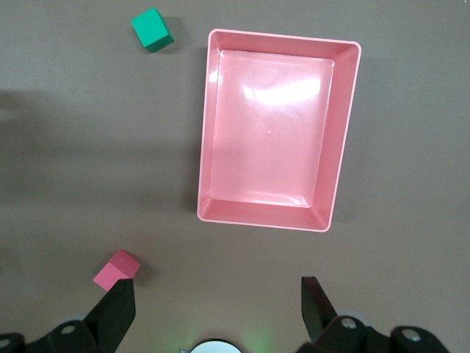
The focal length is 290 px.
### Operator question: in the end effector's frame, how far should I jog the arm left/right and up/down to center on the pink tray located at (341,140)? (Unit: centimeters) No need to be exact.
right 19; up 8

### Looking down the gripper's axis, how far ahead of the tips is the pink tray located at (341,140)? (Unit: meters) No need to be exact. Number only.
0.33

